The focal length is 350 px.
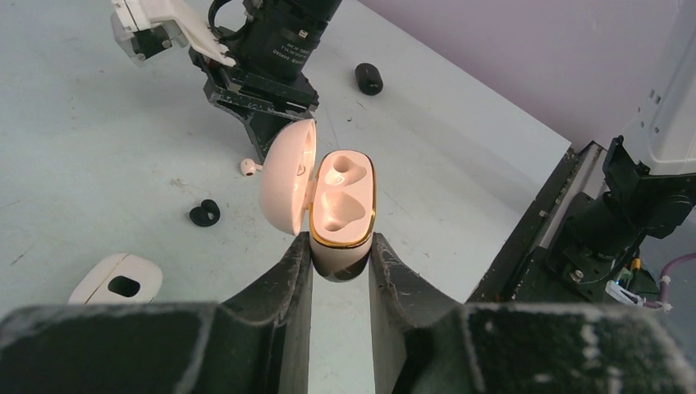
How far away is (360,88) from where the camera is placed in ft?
1.753

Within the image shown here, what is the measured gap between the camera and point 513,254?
41.2 cm

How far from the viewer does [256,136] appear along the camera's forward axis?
0.324 meters

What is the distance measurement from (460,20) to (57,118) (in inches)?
27.31

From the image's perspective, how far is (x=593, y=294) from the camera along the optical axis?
1.259 feet

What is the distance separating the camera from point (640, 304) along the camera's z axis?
15.92 inches

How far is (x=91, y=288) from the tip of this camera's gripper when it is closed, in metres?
0.189

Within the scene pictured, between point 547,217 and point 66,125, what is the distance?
0.570 metres

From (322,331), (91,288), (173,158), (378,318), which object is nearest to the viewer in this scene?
(378,318)

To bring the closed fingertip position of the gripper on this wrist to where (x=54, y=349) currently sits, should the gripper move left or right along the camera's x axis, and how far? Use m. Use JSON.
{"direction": "left", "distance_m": 0.025}

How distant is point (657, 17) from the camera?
0.540 m

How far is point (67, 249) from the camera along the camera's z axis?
0.261m

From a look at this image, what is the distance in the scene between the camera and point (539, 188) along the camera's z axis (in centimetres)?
51.4

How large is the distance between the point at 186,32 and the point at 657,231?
47.2 cm

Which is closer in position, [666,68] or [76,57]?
[666,68]

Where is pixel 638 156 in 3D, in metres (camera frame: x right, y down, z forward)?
(0.282, -0.040, 0.341)

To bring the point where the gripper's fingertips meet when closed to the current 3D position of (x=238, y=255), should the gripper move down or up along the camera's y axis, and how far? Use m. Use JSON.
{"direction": "down", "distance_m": 0.032}

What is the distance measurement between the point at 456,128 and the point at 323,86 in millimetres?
216

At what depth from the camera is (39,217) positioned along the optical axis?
270 millimetres

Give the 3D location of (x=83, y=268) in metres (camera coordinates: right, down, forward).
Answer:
(-0.196, 0.051, 0.256)

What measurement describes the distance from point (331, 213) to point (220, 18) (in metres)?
0.554

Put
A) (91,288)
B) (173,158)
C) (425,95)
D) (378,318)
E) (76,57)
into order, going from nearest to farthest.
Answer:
(378,318), (91,288), (173,158), (76,57), (425,95)

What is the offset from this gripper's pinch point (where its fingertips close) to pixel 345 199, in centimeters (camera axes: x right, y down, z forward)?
(0.1, -1.7, -2.8)

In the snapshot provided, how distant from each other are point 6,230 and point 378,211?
0.310 metres

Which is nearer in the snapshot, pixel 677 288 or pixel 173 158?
pixel 173 158

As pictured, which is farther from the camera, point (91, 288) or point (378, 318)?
point (91, 288)

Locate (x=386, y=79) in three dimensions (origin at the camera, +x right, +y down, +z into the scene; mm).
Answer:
(59, -198, 588)
